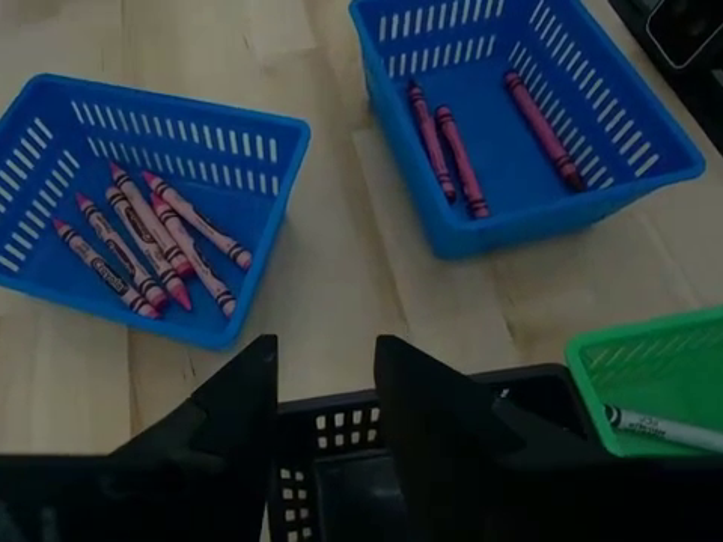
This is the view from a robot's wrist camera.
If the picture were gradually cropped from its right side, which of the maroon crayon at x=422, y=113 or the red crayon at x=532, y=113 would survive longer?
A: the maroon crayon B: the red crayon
A
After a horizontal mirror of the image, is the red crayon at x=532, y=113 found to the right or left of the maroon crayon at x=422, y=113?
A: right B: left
B
